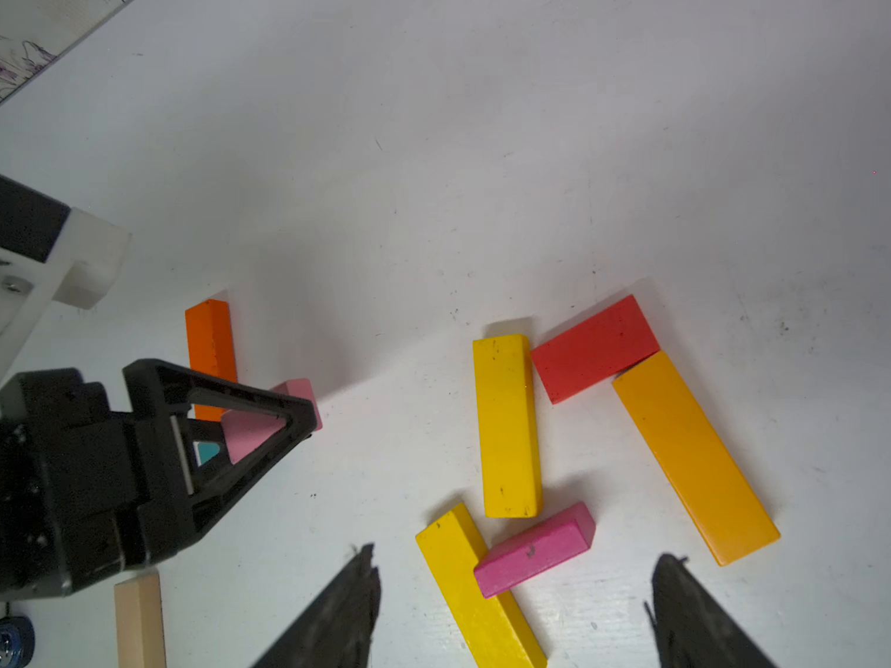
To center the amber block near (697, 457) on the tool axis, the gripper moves 8.4 centimetres right and 3.5 centimetres down.
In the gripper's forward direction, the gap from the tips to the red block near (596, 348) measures 12.0 centimetres.
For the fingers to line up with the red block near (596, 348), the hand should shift 4.1 centimetres right.
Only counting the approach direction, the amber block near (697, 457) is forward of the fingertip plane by 8.3 centimetres.
